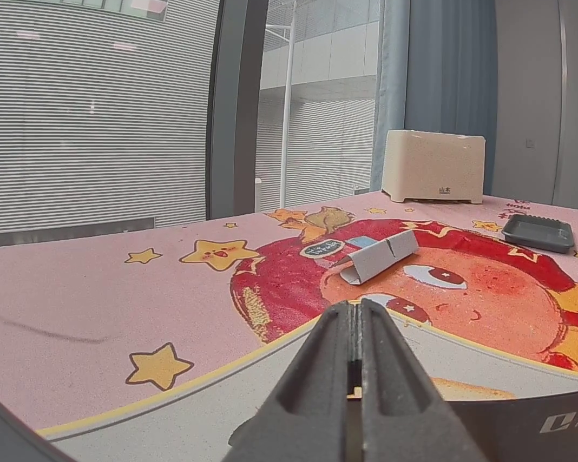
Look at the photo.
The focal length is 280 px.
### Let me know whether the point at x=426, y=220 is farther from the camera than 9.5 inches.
Yes.

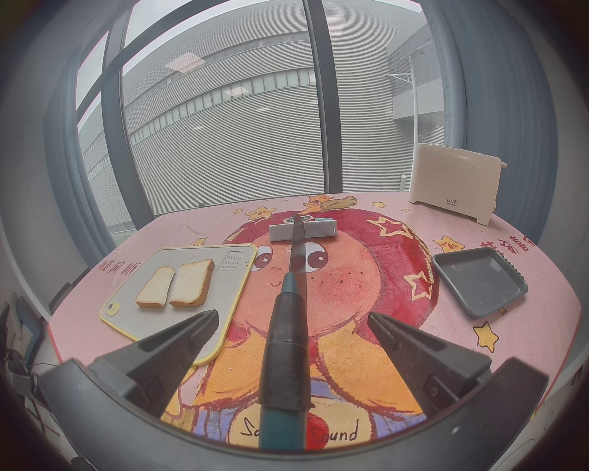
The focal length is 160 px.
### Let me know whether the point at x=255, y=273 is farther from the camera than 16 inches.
No.

